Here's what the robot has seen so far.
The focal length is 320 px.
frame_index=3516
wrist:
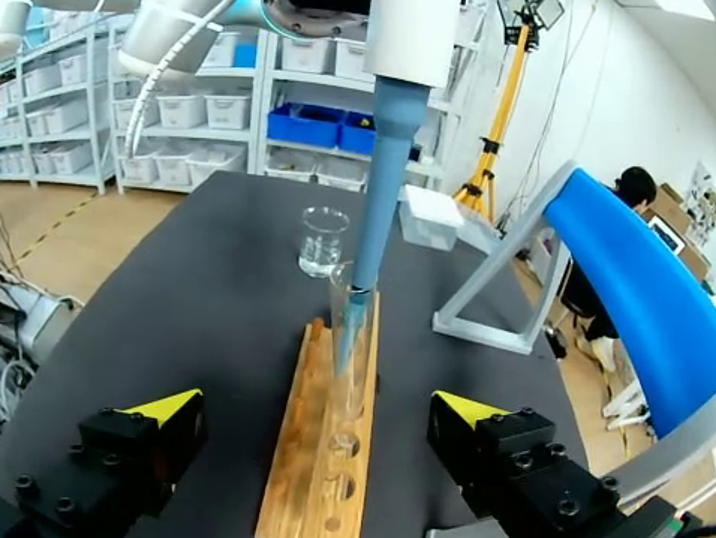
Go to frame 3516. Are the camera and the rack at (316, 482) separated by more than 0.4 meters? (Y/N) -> N.
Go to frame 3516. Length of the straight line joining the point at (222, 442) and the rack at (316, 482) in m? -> About 0.125 meters.
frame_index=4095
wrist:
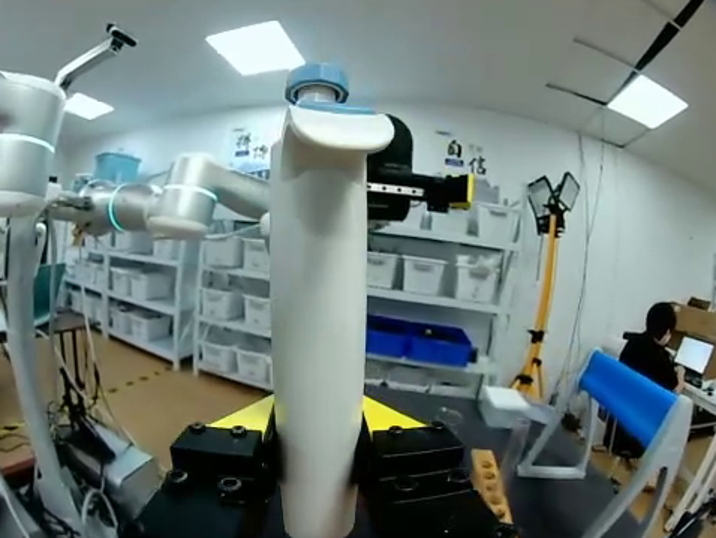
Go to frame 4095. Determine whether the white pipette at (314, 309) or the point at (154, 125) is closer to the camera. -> The white pipette at (314, 309).
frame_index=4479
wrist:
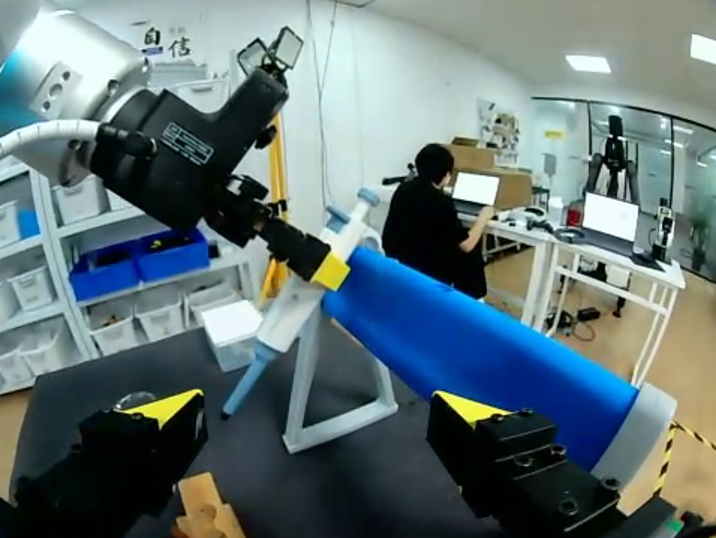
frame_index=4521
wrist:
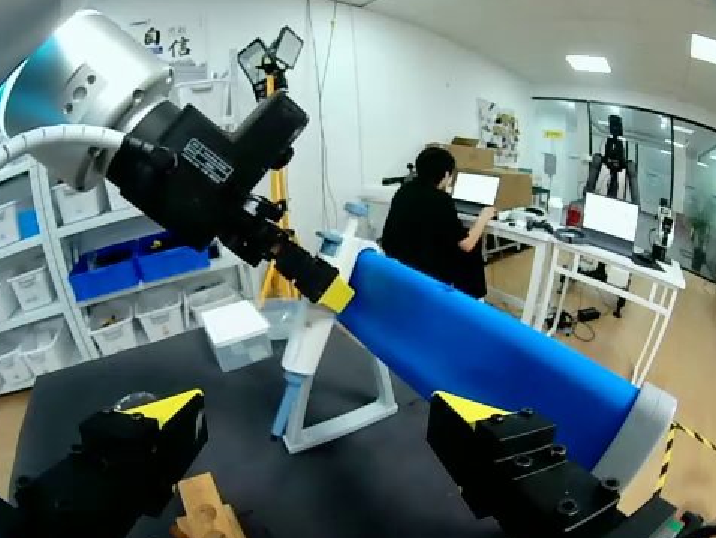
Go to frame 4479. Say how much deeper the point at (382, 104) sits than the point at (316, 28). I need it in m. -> About 0.628 meters.
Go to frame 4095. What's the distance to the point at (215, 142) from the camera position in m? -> About 2.892 meters.
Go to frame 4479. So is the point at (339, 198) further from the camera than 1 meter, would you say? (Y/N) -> Y.
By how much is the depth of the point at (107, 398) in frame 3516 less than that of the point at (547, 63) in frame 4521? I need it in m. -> 3.051 meters.
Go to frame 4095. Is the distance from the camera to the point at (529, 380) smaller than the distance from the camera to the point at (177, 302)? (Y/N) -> Y.
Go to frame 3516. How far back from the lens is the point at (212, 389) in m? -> About 0.278 meters.
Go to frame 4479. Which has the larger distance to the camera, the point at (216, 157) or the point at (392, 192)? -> The point at (392, 192).
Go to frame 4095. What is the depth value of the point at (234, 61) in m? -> About 1.991 meters.
